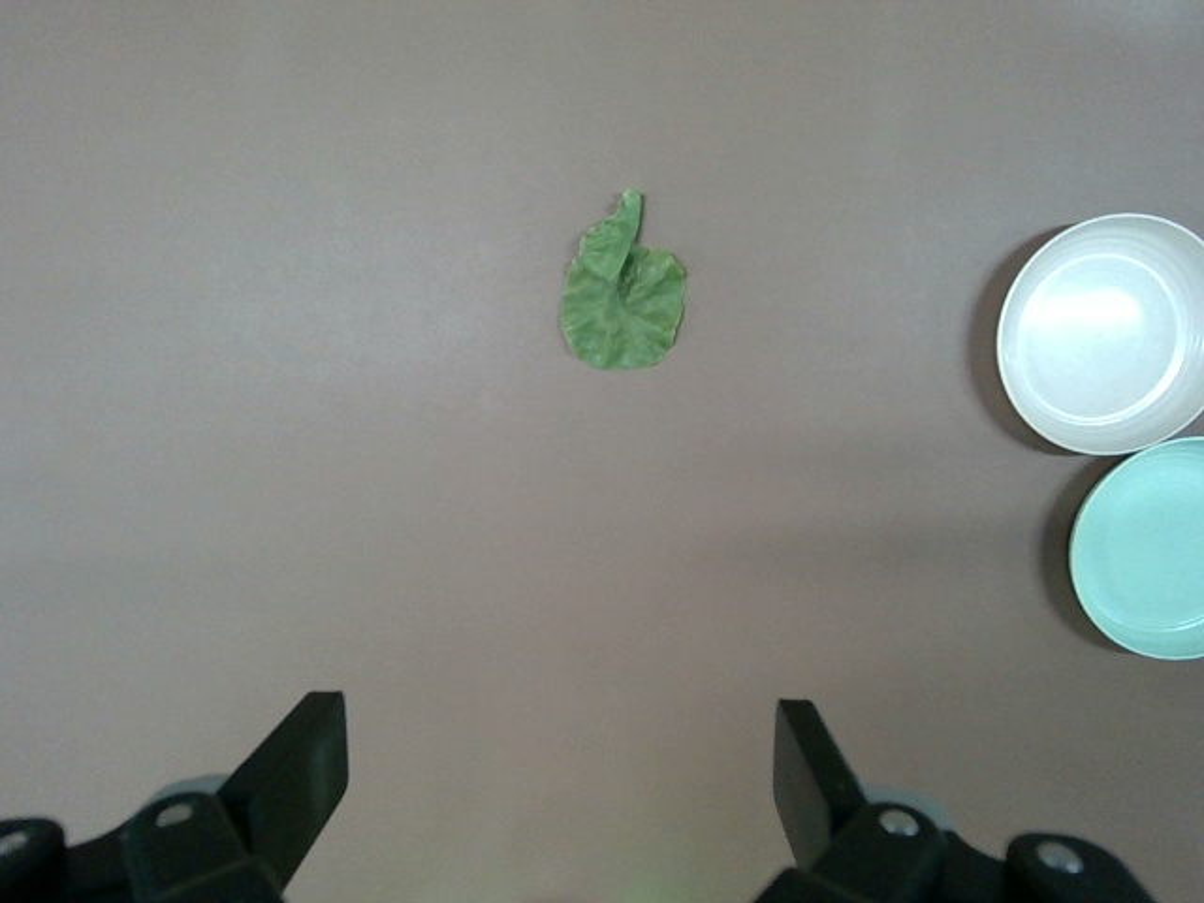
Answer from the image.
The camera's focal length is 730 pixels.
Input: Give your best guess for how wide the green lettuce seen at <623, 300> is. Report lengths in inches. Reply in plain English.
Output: The real width of the green lettuce seen at <623, 300> is roughly 4.0 in.
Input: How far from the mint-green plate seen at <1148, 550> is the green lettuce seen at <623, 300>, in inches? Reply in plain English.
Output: Measured in 3D, the distance from the green lettuce seen at <623, 300> to the mint-green plate seen at <1148, 550> is 20.2 in.
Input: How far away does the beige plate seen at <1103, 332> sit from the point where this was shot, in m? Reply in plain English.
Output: Seen from the camera, the beige plate seen at <1103, 332> lies at a depth of 0.616 m.
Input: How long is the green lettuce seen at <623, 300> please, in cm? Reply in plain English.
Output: The real-world length of the green lettuce seen at <623, 300> comes to approximately 14.9 cm.
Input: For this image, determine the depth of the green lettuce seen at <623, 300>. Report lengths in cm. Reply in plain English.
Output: In this image, the depth of the green lettuce seen at <623, 300> is roughly 62.3 cm.
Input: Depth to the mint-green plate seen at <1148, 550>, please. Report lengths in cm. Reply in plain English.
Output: In this image, the depth of the mint-green plate seen at <1148, 550> is roughly 63.8 cm.
